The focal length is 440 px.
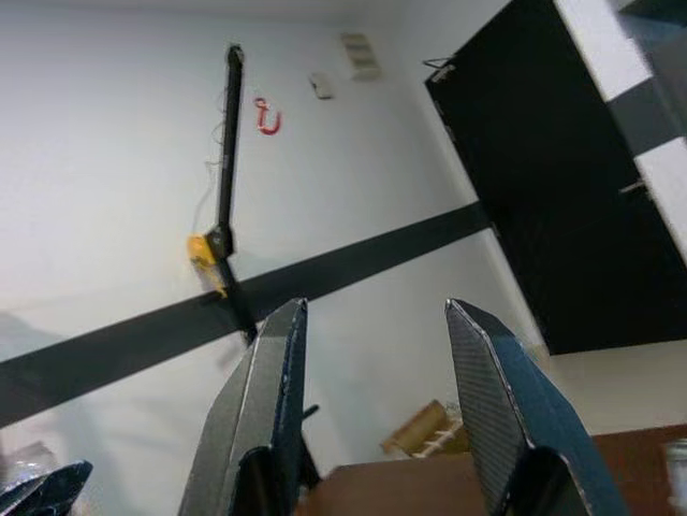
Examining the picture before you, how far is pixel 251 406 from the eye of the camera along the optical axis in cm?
7.4

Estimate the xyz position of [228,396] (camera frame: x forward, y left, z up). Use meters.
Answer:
(0.077, 0.020, -0.025)

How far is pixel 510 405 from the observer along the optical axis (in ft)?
0.236

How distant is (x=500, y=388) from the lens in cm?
7.6

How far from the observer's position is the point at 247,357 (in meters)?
0.084

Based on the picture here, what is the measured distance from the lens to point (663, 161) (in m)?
1.201

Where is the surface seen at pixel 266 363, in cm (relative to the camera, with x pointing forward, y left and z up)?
(8.2, 1.4, -2.1)

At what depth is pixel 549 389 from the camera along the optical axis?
0.075 m

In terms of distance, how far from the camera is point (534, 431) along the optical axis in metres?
0.067

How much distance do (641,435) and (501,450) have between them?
19.44 inches

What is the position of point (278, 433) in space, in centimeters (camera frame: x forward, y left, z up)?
(6.9, 1.0, -2.9)

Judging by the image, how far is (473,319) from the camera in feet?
0.308

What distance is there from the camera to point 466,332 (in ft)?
0.318
